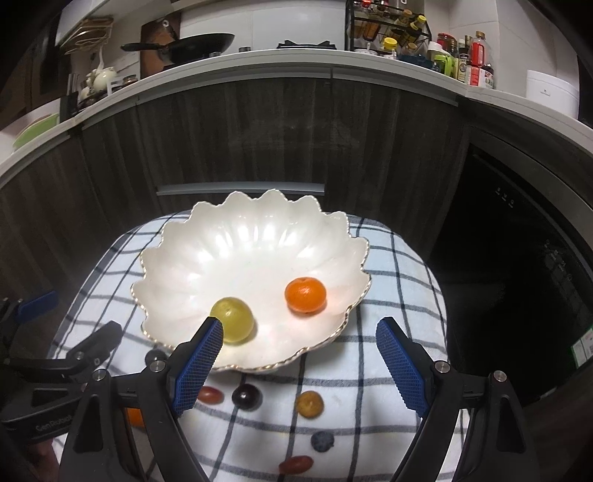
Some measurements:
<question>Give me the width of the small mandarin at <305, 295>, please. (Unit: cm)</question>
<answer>4.6cm</answer>
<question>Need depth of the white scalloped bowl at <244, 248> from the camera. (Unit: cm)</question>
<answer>34.7cm</answer>
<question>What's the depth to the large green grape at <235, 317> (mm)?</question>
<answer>214mm</answer>
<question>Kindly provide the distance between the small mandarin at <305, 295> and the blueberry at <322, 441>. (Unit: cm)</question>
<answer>15.1cm</answer>
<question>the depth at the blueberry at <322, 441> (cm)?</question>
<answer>15.1cm</answer>
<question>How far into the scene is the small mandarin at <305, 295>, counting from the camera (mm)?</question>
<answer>243mm</answer>
